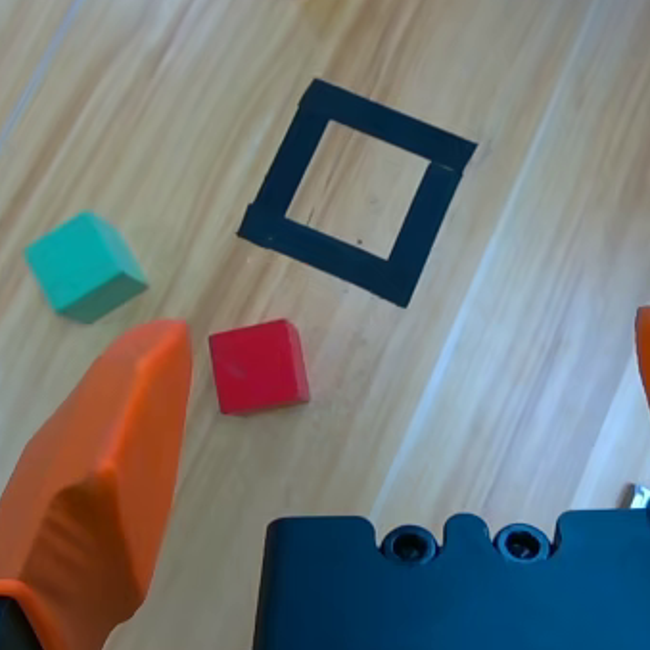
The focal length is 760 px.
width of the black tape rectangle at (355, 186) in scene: 4.0 inches.
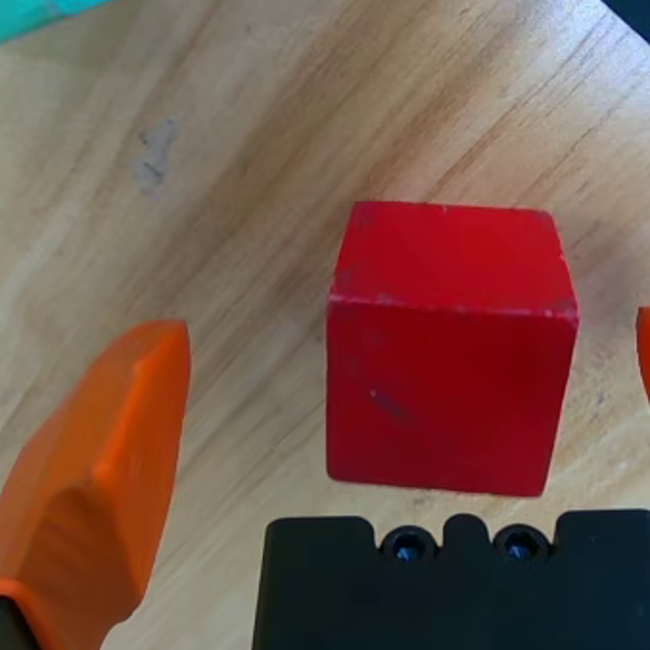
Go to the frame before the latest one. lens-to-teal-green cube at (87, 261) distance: 15.0 inches.
